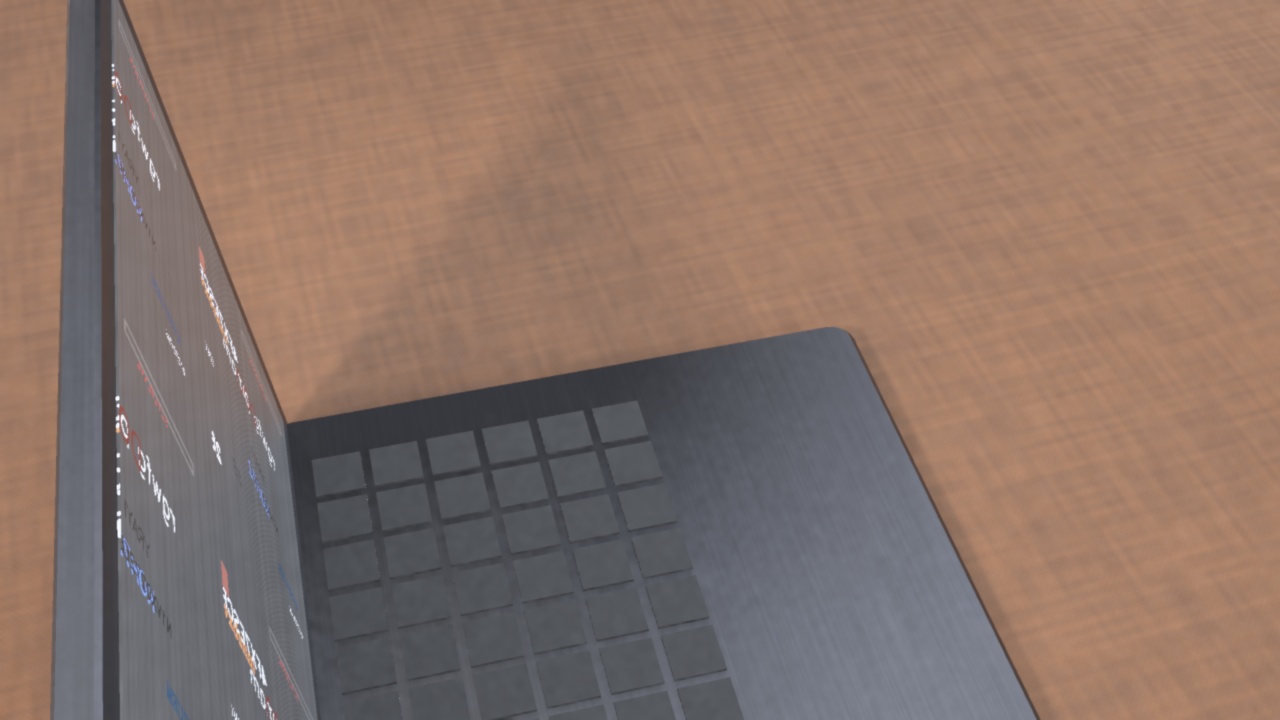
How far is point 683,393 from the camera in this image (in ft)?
1.750

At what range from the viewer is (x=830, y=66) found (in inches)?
27.16

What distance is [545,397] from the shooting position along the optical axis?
1.746 ft

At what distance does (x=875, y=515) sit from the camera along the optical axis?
0.495m

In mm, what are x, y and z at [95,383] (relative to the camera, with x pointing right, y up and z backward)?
(-99, -4, -282)

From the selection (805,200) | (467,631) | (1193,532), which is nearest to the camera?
(467,631)

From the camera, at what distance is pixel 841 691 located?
45.0 centimetres

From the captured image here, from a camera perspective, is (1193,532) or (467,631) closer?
(467,631)

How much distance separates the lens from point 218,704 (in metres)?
0.313

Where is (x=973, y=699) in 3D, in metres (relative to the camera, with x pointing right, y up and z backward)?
(0.097, -0.098, -0.448)

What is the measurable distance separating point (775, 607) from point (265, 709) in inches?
6.65

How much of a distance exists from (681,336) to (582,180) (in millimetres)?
99

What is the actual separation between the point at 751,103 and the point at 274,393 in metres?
0.262

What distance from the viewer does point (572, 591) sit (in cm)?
47.4

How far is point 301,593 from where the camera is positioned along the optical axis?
46.1cm

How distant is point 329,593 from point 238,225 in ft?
0.652

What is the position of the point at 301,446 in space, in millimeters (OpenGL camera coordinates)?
(-113, -29, -517)

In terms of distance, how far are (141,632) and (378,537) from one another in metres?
0.224

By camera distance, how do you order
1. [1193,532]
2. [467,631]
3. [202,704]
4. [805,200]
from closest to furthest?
[202,704] < [467,631] < [1193,532] < [805,200]

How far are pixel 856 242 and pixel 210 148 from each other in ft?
0.894

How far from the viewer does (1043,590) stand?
0.489 m

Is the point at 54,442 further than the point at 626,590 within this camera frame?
Yes
